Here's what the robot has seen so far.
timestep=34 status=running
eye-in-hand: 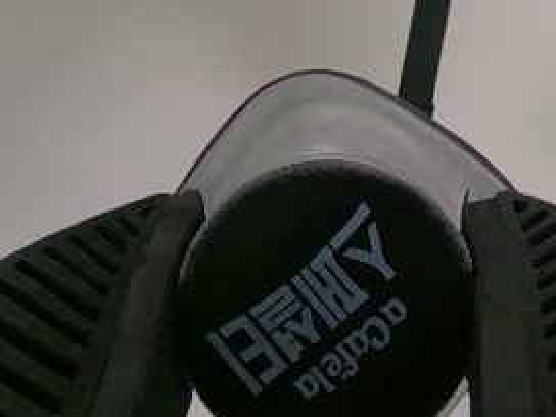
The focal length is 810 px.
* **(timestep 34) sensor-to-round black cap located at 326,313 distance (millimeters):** 100
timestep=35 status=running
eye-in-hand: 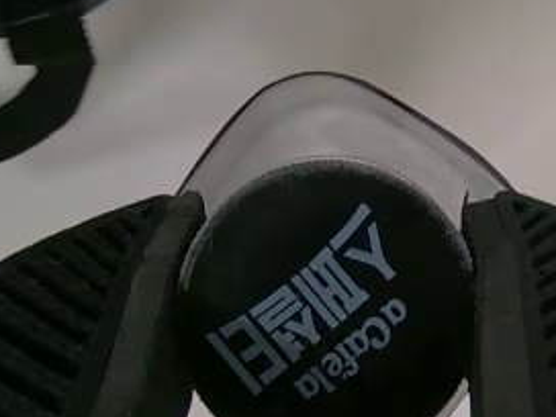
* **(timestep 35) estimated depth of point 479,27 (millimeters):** 402
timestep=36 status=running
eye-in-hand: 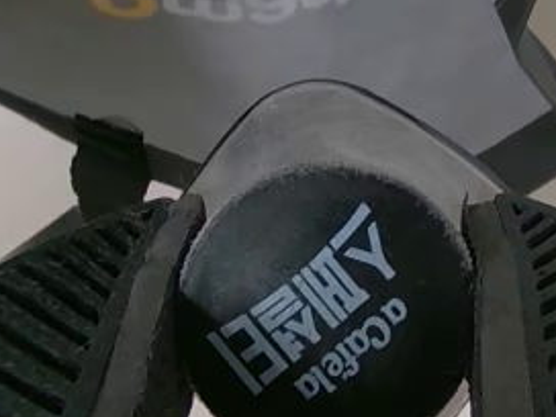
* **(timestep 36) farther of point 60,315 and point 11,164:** point 11,164
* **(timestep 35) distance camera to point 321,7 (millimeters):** 407
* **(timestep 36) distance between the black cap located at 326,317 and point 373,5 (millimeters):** 351
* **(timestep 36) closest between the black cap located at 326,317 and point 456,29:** black cap located at 326,317
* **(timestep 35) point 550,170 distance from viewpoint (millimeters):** 390
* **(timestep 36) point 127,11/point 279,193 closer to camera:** point 279,193
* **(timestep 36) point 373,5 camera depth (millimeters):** 425
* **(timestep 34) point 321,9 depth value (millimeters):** 411
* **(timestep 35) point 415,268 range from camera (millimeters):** 97
